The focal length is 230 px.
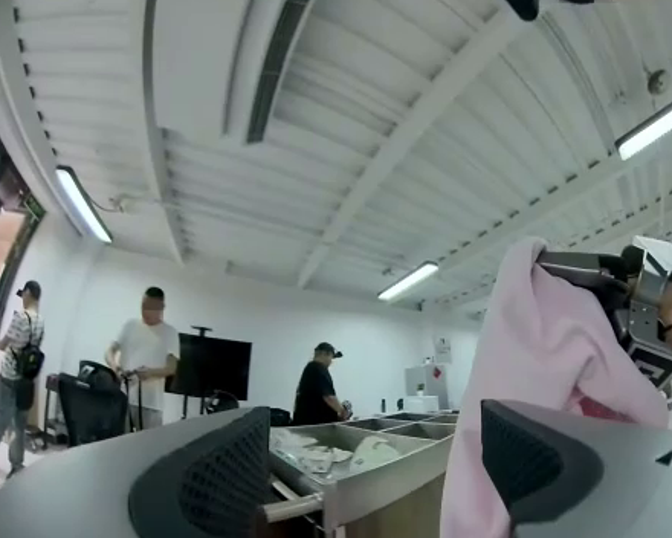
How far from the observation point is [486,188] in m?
1.93

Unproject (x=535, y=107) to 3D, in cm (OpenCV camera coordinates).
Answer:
(138.6, -126.0, 113.3)

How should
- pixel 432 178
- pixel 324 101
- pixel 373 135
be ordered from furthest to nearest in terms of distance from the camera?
pixel 432 178
pixel 373 135
pixel 324 101

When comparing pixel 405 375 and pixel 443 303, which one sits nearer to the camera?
pixel 405 375

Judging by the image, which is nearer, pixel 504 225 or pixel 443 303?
pixel 504 225

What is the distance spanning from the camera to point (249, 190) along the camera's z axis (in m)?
2.28

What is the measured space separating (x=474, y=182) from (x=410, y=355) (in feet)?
10.90

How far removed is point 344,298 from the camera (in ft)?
13.42

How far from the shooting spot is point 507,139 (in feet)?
4.71

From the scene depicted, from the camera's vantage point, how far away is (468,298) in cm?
420.5

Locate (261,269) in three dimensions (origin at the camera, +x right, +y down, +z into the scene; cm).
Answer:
(-120.1, 0.4, 375.6)

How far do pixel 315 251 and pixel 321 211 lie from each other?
2.164ft

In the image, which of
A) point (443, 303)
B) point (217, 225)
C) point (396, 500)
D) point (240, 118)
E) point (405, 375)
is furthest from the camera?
point (443, 303)

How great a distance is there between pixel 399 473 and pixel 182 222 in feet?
10.80

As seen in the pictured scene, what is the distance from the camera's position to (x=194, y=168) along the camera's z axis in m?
2.02

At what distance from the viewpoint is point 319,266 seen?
3585 mm

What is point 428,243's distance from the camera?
9.418 feet

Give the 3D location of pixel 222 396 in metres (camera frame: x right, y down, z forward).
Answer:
(-0.987, 1.030, 1.715)

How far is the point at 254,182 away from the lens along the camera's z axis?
2178mm

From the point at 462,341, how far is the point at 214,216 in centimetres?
520.2

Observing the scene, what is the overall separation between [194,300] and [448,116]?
3679mm

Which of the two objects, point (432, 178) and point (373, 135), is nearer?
point (373, 135)

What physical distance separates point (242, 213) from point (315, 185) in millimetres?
953
